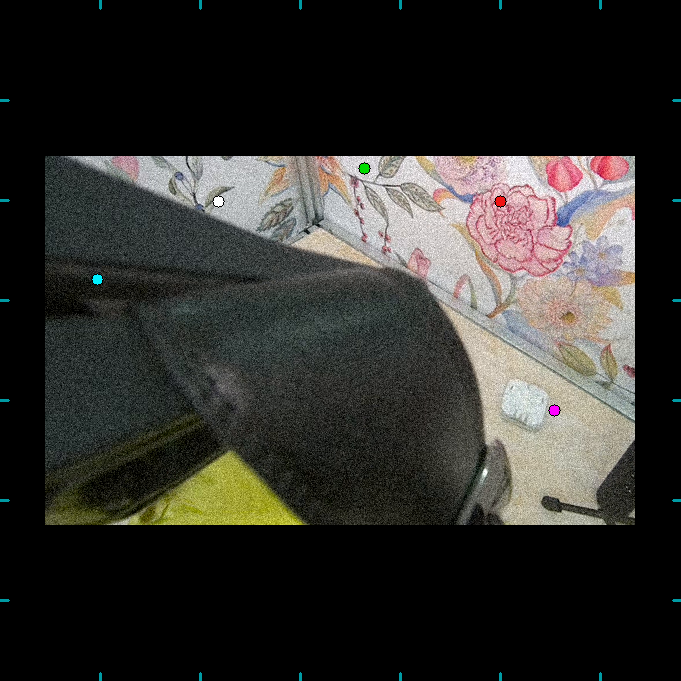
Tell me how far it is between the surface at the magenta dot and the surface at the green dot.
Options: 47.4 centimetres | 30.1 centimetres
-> 47.4 centimetres
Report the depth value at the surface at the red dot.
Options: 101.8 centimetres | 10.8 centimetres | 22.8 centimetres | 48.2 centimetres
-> 48.2 centimetres
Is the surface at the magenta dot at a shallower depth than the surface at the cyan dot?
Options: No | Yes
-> No
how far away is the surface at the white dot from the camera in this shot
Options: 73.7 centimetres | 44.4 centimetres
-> 73.7 centimetres
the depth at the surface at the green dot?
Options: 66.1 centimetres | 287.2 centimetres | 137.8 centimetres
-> 66.1 centimetres
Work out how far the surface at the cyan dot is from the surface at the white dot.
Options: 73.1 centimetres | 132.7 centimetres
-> 73.1 centimetres
